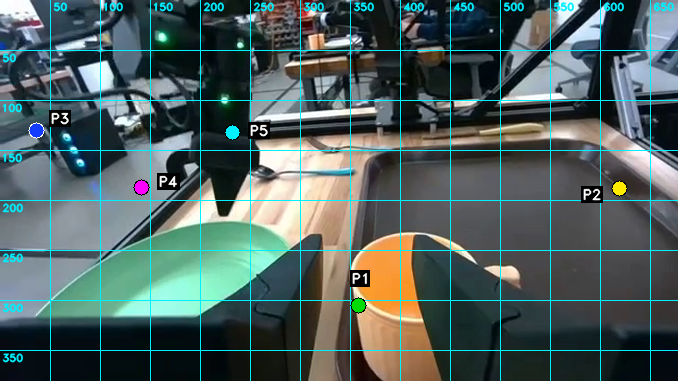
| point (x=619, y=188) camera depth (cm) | 44 |
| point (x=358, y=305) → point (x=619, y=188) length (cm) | 41 |
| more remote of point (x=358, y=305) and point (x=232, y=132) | point (x=232, y=132) |
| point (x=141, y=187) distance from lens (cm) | 273 |
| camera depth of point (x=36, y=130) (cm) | 322 |
